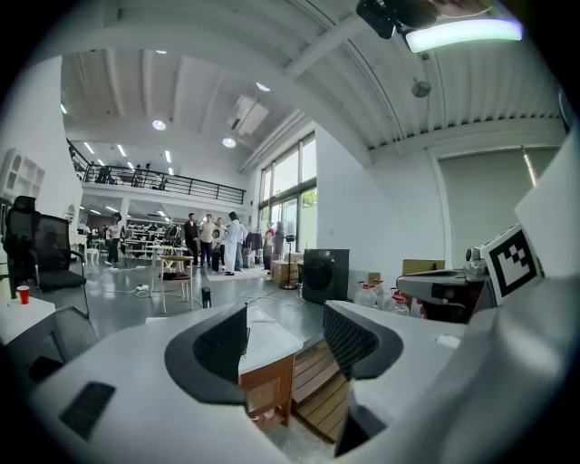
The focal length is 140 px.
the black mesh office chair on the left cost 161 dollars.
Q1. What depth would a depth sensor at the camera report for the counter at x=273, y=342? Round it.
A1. ~0.5 meters

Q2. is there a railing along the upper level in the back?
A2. yes, a dark railing runs along the upper level.

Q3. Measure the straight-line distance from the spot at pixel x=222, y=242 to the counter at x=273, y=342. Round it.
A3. ~3.5 meters

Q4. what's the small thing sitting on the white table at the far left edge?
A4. it's a red cup.

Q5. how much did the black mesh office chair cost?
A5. 161 dollars

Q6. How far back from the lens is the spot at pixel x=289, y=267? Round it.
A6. ~2.8 meters

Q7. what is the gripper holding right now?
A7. it isn't holding anything, the jaws are open and empty.

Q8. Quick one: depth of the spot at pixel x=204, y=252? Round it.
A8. ~4.0 meters

